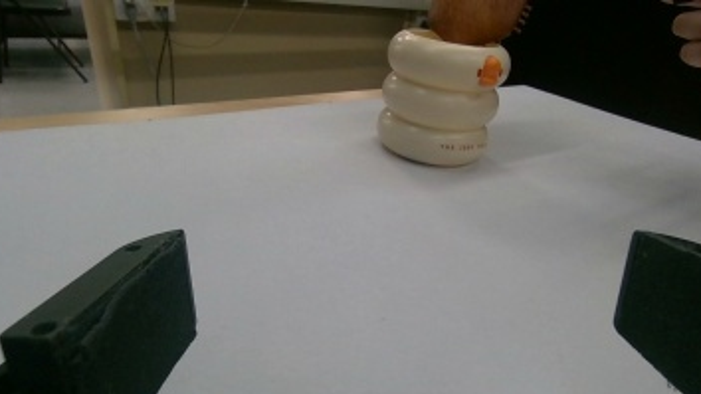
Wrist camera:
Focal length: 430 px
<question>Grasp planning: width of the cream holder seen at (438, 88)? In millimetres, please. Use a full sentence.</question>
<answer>A gripper closing on the cream holder seen at (438, 88) needs an opening of about 97 mm.</answer>
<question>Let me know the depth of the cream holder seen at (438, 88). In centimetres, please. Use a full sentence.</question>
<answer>The camera sees the cream holder seen at (438, 88) at a depth of 34.0 cm.</answer>
